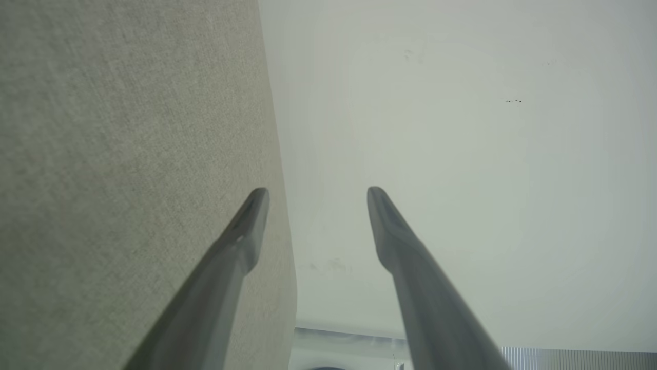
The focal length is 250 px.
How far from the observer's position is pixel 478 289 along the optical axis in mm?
768

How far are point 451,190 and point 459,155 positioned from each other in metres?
0.108

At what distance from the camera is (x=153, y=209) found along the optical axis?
0.143 m

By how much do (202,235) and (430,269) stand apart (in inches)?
6.78

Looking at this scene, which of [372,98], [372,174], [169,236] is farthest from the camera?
[372,174]

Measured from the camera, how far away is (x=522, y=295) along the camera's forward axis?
0.786 metres

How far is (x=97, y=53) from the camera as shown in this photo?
0.107 metres

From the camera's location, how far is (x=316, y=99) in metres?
0.603

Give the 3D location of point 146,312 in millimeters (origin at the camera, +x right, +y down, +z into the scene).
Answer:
(-107, 80, 143)

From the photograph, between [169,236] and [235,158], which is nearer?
[169,236]

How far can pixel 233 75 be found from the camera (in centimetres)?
22.2

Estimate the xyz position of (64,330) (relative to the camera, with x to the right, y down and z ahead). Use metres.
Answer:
(-0.116, 0.068, 0.102)

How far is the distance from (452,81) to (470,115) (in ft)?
0.323

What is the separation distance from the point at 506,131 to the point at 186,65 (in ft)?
2.255

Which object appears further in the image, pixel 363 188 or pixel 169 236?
pixel 363 188

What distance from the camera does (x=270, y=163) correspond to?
13.04 inches

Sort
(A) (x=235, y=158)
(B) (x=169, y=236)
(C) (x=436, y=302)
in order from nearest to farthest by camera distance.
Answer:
(C) (x=436, y=302)
(B) (x=169, y=236)
(A) (x=235, y=158)

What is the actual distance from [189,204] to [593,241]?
99.2cm

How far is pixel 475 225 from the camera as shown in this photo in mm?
752

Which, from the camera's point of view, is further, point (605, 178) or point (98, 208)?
point (605, 178)

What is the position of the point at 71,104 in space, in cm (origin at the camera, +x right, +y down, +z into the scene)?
(-10.7, -3.1, 9.9)

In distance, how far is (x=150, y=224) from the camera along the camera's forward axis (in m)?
0.143

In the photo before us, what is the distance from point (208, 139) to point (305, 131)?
18.52 inches
